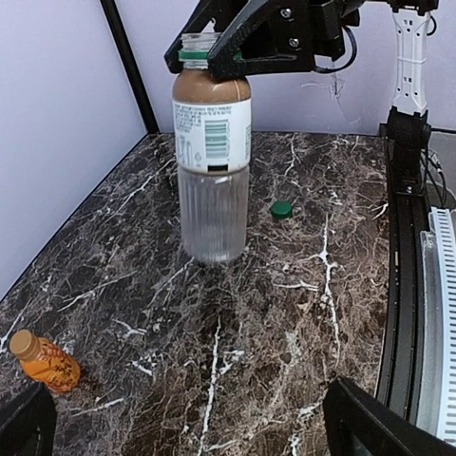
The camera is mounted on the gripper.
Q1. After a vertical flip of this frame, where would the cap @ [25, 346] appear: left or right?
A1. Left.

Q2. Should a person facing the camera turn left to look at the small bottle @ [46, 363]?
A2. No.

